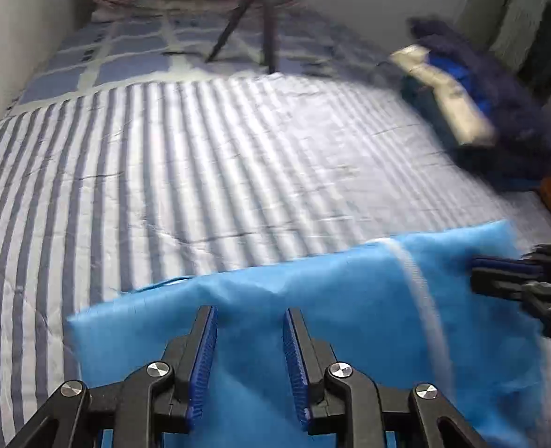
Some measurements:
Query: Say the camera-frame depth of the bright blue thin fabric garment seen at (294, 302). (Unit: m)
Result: Roughly 0.123 m
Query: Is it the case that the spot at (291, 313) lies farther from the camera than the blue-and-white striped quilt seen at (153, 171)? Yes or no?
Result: No
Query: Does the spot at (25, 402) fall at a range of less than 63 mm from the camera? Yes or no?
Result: No
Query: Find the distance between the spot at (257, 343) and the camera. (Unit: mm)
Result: Roughly 114 mm
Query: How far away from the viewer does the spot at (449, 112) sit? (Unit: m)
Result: Roughly 0.374 m
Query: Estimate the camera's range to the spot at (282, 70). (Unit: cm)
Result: Roughly 46.7 cm
